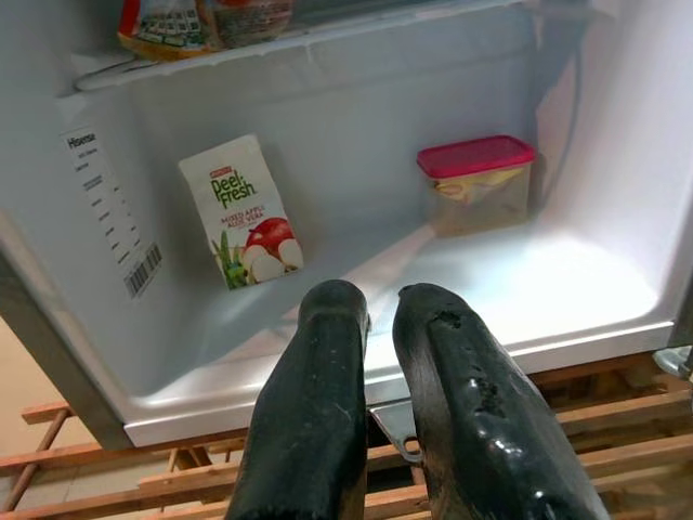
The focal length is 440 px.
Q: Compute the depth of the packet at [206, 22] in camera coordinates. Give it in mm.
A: 317 mm
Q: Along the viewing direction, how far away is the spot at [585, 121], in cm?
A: 32.5 cm
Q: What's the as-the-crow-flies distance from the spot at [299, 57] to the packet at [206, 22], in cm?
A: 9.1 cm
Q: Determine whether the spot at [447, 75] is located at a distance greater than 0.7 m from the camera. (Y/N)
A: N
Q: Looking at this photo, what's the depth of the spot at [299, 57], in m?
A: 0.384 m
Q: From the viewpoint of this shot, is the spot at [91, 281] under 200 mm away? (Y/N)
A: N
